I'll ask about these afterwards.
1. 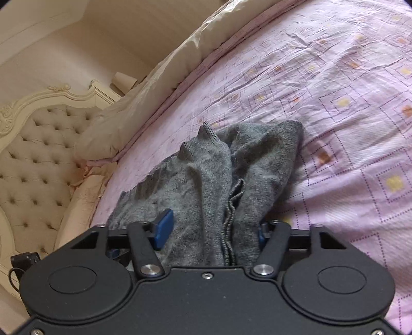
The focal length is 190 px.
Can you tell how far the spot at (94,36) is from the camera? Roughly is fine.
Roughly 174 cm from the viewpoint.
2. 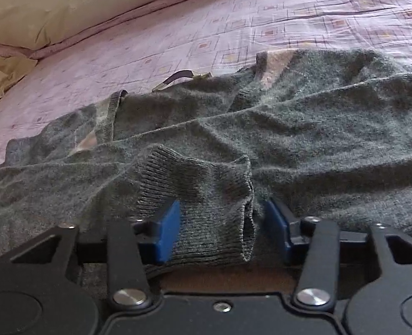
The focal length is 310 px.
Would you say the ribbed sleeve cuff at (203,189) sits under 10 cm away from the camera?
No.
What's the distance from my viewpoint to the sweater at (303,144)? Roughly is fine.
Roughly 18 cm from the viewpoint.
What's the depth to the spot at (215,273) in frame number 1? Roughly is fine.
Maybe 6 cm.
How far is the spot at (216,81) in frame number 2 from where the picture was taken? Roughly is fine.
27 cm from the camera.
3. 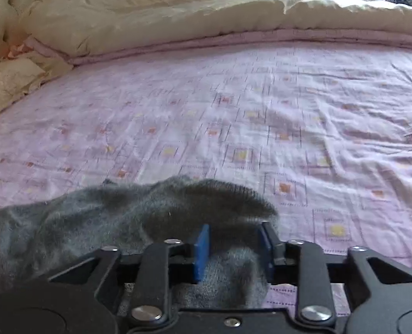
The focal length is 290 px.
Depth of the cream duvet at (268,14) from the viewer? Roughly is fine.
I'd say 67 cm.
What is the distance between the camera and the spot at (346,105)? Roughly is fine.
Maybe 35 cm.
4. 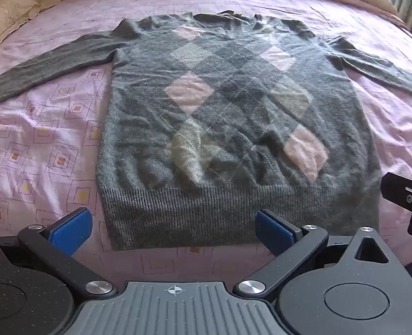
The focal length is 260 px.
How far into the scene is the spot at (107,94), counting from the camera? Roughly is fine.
Close to 34 cm.
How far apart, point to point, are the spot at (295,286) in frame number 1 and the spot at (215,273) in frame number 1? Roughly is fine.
Somewhere around 3 cm.
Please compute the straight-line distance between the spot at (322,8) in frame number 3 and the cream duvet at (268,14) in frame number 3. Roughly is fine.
It's about 15 cm.
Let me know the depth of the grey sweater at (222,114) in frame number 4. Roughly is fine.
It's roughly 33 cm from the lens.
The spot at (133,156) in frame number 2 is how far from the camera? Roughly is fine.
Its depth is about 24 cm.
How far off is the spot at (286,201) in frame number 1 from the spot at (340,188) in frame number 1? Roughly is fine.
My estimate is 4 cm.
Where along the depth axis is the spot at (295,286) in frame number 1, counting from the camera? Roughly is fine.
The spot at (295,286) in frame number 1 sits about 5 cm away.
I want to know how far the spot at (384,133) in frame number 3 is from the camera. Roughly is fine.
Looks like 28 cm.
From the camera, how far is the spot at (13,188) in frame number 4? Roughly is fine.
It's 25 cm away.
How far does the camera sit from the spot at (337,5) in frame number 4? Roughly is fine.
Approximately 75 cm.
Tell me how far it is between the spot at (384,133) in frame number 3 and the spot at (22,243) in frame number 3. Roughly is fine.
I get 37 cm.
